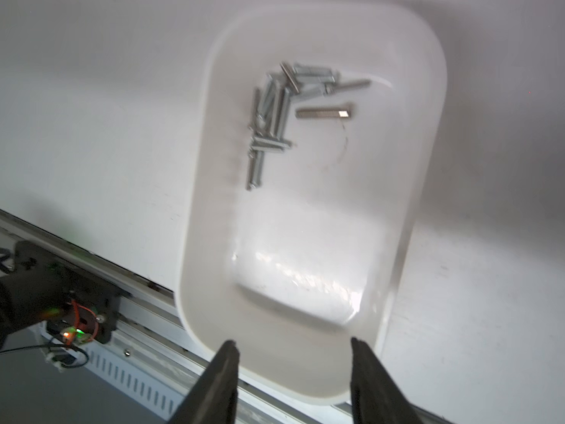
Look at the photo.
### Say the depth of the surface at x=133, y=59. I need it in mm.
About 291 millimetres

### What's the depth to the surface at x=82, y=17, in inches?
About 12.3 inches

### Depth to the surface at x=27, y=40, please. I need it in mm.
About 349 millimetres

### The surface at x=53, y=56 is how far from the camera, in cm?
About 33.3 centimetres

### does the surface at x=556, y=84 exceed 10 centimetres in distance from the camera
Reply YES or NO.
YES

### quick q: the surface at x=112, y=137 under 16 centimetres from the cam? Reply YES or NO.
NO

